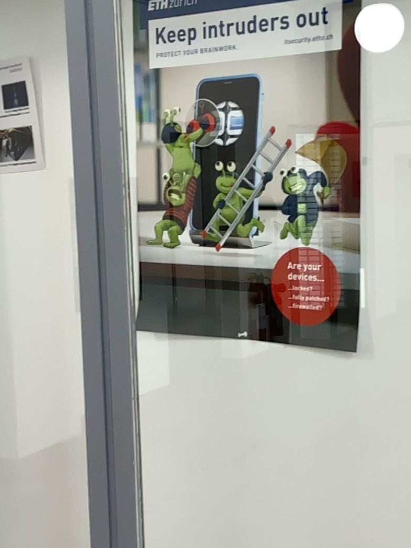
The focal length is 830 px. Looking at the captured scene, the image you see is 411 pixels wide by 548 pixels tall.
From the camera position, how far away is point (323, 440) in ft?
4.30

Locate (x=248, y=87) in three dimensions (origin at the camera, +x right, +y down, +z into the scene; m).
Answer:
(0.07, -0.30, 1.32)

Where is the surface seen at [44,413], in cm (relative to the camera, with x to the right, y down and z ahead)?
(-31, 27, 165)

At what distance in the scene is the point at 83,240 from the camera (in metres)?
1.02

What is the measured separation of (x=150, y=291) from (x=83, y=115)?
0.52m

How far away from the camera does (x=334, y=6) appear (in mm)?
1218

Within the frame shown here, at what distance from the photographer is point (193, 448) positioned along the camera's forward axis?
1453mm

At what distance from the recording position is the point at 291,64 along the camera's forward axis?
4.17ft

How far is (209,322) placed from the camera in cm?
141

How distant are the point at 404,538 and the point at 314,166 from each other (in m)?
0.58

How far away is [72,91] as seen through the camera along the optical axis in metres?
1.01

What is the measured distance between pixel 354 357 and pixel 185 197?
39 centimetres

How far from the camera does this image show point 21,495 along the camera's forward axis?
1704 millimetres

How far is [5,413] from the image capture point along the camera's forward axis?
1.70 m

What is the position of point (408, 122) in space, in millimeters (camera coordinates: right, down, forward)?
(293, -217, 1182)
